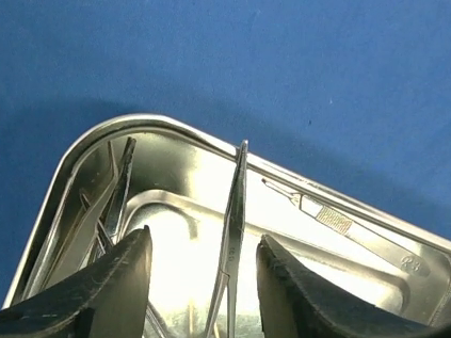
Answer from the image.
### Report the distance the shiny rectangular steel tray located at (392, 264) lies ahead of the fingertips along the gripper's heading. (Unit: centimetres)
Around 3.4 centimetres.

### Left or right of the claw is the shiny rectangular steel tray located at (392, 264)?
Right.

